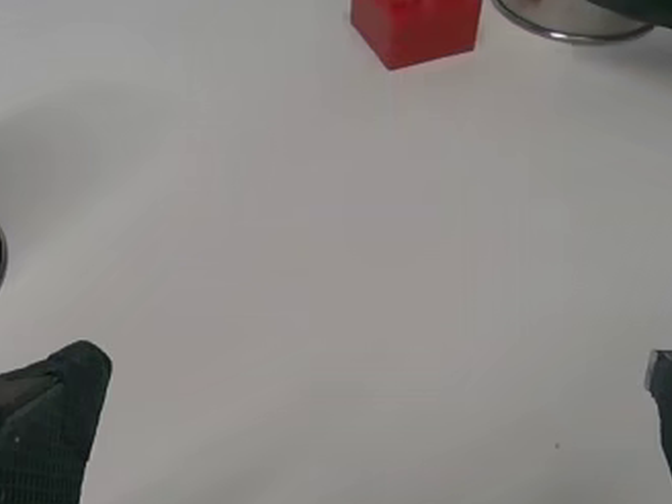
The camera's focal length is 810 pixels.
Question: Which one is more in the foreground, the surface at 521,85 or the surface at 255,455?
Answer: The surface at 255,455 is closer.

Question: What distance is the surface at 60,193 from the camera at? Roughly is fine.
Answer: It's about 223 mm away.

Question: I'd like the distance from the camera to the surface at 388,97. Roughly is fine.
Answer: Roughly 256 mm.

Question: Can you tell how far the surface at 99,404 is from the camera? Roughly is fine.
Answer: I'd say 100 mm.

Question: Is the surface at 66,484 in excess of 30 mm from the lens?
Answer: yes

Question: How far off is the surface at 521,85 from the surface at 66,484? Roughly is fine.
Answer: roughly 211 mm

Question: The surface at 56,486 is how far from the camera? Roughly is fine.
Answer: About 82 mm.

Question: Compute the norm of the vector from the surface at 56,486 to the surface at 99,404. Roughly is fine.
Answer: The distance is about 19 mm.

